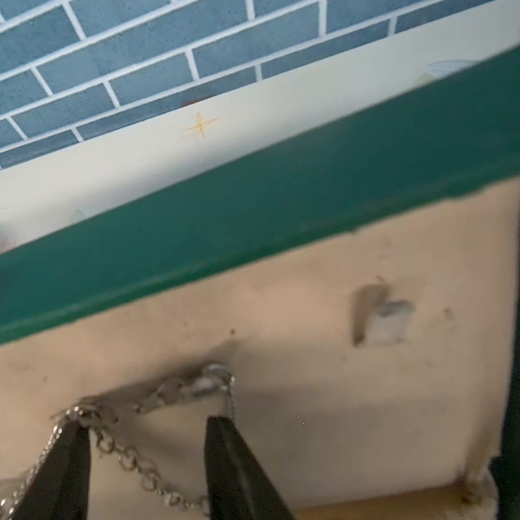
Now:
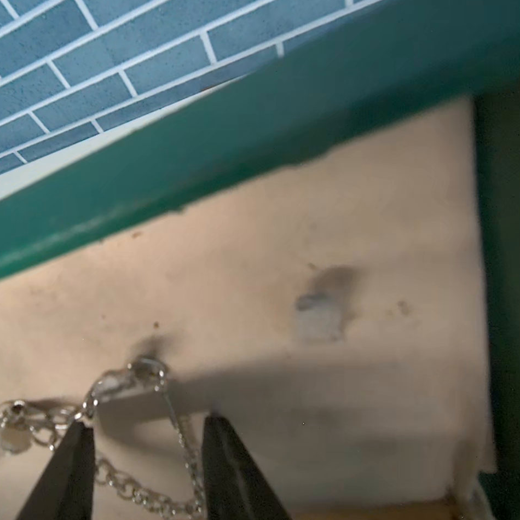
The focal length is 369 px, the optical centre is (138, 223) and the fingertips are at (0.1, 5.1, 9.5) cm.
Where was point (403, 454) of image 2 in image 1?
[422, 444]
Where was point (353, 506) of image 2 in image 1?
[370, 494]
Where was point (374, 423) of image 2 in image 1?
[402, 419]
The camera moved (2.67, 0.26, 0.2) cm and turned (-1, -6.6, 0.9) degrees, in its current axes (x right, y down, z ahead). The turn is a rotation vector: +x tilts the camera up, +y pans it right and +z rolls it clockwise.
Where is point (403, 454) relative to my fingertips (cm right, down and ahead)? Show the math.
In image 1: (422, 444)
Lens distortion: small
With the camera's turn undone = (422, 444) rotated by (1, 6.6, -0.9) degrees = (497, 453)
Shift in x = 497 - 403 = 94 px
Pixels from centre = 497 - 138 = 359 px
Depth = (focal length * move right - pixels from centre * move ahead) / shift = (369 * 2.67 - 359 * 0.2) / 94 = (985.23 - 71.8) / 94 = 913.43 / 94 = 9.7 cm
Right of the camera ≈ 7.0 cm
Down from the camera ≈ 5.7 cm
From the fingertips = (right, down, depth) - fingertips = (7.0, 5.7, 9.7) - (0.1, 5.1, 9.5) = (6.9, 0.6, 0.2) cm
Between the fingers? no
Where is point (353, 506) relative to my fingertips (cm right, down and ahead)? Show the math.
In image 1: (370, 494)
Lens distortion: small
With the camera's turn undone = (370, 494) rotated by (1, 6.6, -0.9) degrees = (435, 502)
Shift in x = 435 - 353 = 82 px
Pixels from centre = 435 - 138 = 297 px
Depth = (focal length * move right - pixels from centre * move ahead) / shift = (369 * 2.67 - 297 * 0.2) / 82 = (985.23 - 59.4) / 82 = 925.83 / 82 = 11.3 cm
Right of the camera ≈ 6.6 cm
Down from the camera ≈ 8.1 cm
From the fingertips = (right, down, depth) - fingertips = (6.6, 8.1, 11.3) - (0.1, 5.1, 9.5) = (6.5, 3.0, 1.8) cm
Between the fingers? no
